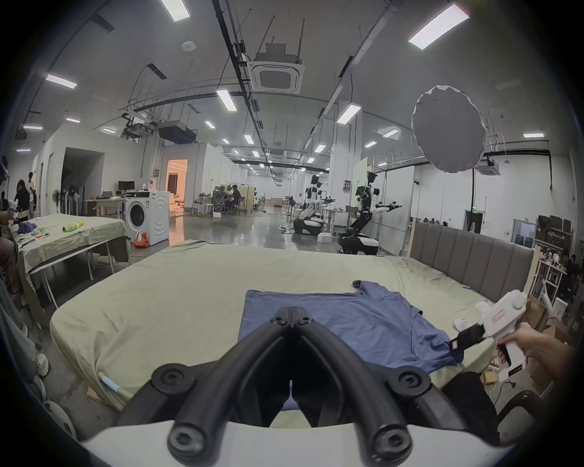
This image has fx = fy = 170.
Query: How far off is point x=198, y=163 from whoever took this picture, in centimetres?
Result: 625.7 centimetres
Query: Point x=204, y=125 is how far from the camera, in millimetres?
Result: 6843 millimetres
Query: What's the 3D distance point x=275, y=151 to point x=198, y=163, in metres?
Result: 3.870 metres
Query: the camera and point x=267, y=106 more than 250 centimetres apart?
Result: yes
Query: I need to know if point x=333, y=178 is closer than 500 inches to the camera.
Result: yes
